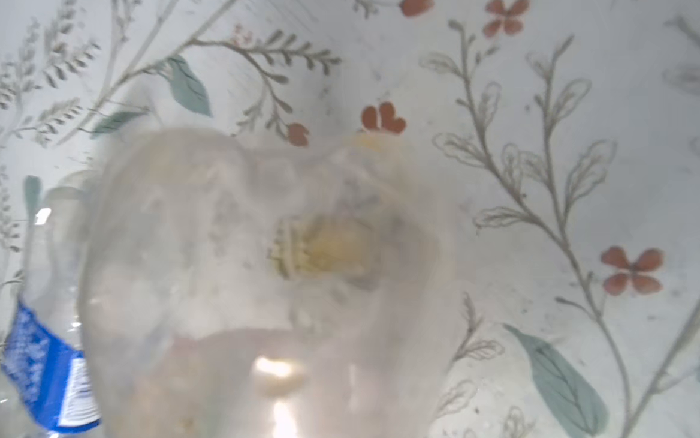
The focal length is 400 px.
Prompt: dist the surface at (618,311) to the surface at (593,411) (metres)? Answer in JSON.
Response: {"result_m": 0.028}

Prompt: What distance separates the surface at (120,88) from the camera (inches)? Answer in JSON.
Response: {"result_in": 7.2}

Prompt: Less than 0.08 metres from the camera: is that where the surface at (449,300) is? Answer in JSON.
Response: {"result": false}

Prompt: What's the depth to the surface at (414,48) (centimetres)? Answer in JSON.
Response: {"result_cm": 14.2}

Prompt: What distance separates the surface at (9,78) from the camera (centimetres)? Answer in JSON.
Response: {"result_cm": 21.0}

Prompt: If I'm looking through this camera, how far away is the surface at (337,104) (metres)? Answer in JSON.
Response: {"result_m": 0.150}

